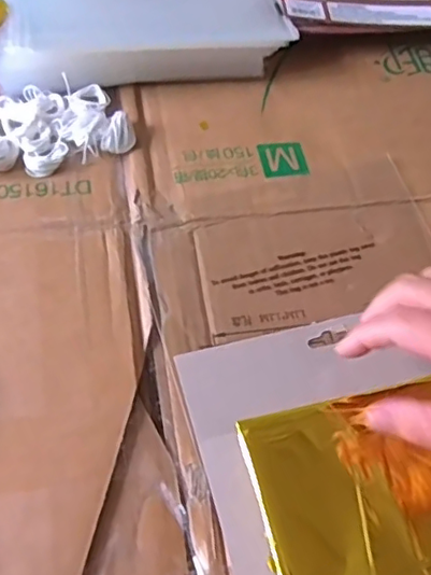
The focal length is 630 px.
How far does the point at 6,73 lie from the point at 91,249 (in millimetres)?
156

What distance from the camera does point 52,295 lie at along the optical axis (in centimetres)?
39.4

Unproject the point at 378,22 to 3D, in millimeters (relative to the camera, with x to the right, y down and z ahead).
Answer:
(135, -219, 529)

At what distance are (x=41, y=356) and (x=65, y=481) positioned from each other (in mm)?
76

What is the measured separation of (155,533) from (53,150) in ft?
0.876

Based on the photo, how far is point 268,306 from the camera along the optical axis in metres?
0.401

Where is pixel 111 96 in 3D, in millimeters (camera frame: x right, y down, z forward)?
(-81, -148, 495)

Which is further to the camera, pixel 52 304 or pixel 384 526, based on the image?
pixel 52 304

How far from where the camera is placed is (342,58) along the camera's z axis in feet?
1.752

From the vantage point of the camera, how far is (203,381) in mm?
623

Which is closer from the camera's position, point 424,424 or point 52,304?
point 424,424

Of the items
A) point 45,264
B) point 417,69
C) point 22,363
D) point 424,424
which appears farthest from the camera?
point 417,69

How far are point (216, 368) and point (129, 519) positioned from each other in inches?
11.88

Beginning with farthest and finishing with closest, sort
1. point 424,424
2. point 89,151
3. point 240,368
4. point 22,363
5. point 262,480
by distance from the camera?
point 240,368 → point 89,151 → point 22,363 → point 262,480 → point 424,424

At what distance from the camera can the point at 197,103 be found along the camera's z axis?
495 millimetres

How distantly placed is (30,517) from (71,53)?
0.323 m

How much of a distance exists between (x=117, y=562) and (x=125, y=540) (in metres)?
0.012

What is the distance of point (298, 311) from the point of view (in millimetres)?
400

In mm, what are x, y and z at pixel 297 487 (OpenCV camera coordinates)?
(43, 106, 331)

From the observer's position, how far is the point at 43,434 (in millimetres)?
350

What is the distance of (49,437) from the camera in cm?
34.9

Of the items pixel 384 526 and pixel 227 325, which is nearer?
pixel 384 526

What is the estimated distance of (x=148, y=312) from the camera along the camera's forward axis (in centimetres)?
39.4
